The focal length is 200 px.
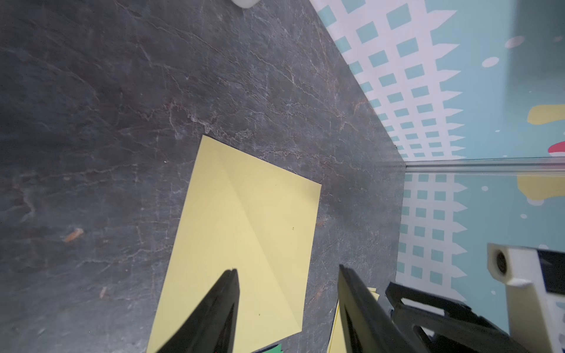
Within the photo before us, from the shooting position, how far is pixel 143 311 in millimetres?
141

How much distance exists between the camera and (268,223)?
22.6cm

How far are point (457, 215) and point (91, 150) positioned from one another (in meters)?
0.831

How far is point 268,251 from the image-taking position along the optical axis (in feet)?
0.742

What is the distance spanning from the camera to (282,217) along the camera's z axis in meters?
0.242

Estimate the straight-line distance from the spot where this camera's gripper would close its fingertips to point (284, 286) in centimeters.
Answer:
17.1

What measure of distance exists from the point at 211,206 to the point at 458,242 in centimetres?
73.6

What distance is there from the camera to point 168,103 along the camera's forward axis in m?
0.153

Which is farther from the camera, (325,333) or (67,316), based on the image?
(325,333)

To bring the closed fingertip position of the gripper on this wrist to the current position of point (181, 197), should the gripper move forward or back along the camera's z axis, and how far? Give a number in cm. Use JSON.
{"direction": "forward", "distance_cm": 6.4}

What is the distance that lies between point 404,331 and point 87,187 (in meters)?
0.272

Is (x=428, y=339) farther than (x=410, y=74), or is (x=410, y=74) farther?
(x=410, y=74)

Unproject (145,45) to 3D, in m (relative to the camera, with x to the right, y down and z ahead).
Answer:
(-0.101, -0.086, 0.142)

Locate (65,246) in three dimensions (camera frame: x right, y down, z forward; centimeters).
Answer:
(-12.7, 4.1, 11.4)

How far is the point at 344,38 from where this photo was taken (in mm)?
365

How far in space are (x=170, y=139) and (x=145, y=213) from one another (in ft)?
0.178

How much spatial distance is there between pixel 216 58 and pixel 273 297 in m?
0.247

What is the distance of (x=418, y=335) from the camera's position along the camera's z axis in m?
0.176

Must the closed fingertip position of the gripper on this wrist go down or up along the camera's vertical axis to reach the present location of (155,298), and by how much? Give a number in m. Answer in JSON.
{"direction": "down", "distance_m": 0.038}

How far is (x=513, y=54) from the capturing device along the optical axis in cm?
31.9

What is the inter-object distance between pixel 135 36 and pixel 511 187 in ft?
2.845

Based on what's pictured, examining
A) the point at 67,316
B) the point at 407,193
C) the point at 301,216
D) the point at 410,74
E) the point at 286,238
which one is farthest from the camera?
the point at 407,193

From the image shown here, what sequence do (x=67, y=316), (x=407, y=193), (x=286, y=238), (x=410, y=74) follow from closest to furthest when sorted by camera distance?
(x=67, y=316) < (x=286, y=238) < (x=410, y=74) < (x=407, y=193)

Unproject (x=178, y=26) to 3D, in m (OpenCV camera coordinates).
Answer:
(-0.086, -0.109, 0.158)

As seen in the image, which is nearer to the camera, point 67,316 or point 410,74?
point 67,316

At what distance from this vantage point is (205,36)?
0.174m

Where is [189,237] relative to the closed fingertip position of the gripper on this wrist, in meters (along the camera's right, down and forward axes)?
(-0.079, 0.001, 0.068)
